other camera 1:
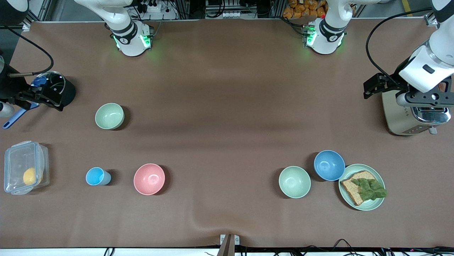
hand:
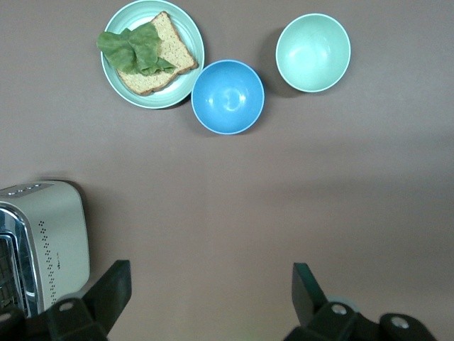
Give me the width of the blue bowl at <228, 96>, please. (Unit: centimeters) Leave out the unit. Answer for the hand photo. 13.5
